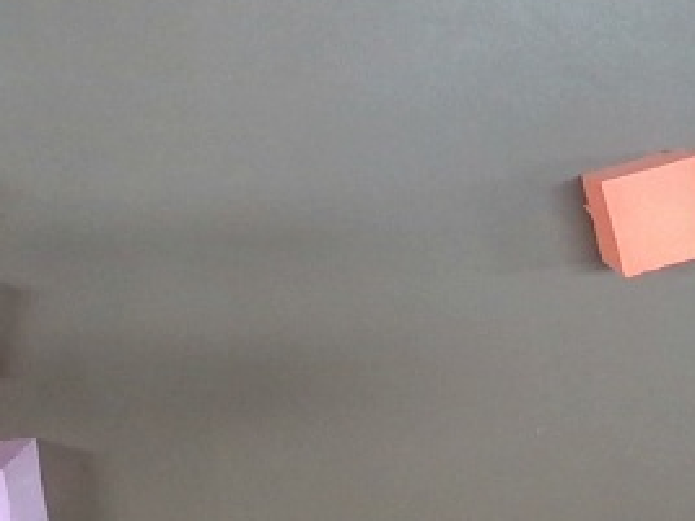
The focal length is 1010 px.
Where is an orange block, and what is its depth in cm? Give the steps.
Location: (649, 203)
Edge pixels: (639, 158), (669, 265)
Size in the image = sqrt((669 - 639)^2 + (265 - 158)^2) = 111 px
True size ≈ 6.5 cm
Depth = focal length * true size / size in the image = 1010 * 6.5 / 111 = 59.1 cm
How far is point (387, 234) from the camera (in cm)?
63.8
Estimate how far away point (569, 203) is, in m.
0.635
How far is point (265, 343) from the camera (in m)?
0.647
